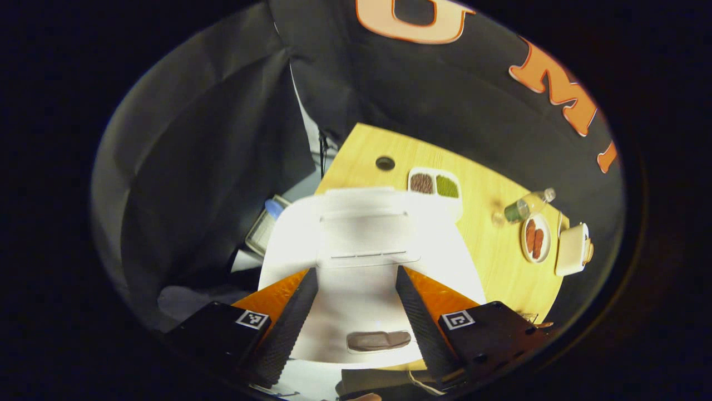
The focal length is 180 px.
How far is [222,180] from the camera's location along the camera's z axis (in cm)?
49.0

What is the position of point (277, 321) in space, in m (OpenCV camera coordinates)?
(-0.042, 0.073, 0.069)

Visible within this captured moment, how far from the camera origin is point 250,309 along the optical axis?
0.241 ft

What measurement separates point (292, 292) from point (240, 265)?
0.837 meters

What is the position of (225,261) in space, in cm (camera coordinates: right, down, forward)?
(-61.4, 31.6, 62.7)

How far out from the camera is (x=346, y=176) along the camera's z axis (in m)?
0.472

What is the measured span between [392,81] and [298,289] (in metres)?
0.622

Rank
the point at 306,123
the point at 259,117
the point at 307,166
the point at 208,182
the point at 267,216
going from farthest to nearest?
the point at 307,166
the point at 267,216
the point at 306,123
the point at 259,117
the point at 208,182

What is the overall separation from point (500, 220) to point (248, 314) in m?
0.608

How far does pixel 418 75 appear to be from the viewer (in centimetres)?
36.5

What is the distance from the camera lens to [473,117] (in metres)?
0.392

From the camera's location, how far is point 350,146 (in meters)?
0.520

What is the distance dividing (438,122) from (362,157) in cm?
29.3

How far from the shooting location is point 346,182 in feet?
1.523

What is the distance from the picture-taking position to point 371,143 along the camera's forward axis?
0.523m

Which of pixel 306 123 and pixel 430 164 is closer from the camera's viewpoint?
pixel 430 164

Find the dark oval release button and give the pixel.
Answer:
(378,341)

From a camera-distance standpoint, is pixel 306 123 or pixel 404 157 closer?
pixel 404 157
